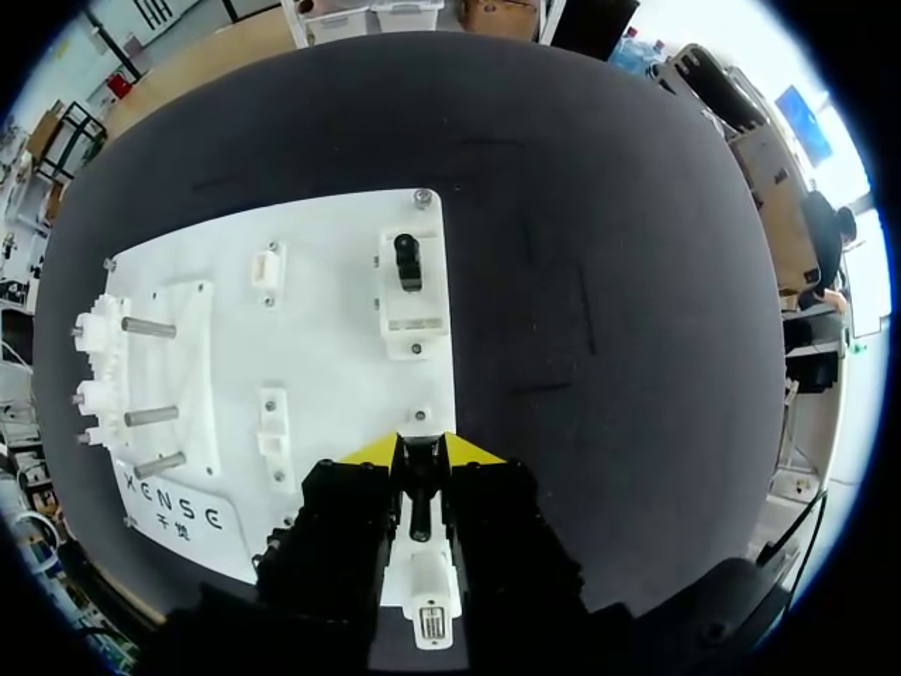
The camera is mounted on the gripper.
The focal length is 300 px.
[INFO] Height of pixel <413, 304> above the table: 0.029 metres
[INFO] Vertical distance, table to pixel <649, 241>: 0.000 metres
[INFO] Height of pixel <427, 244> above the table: 0.029 metres
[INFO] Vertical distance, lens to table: 0.154 metres
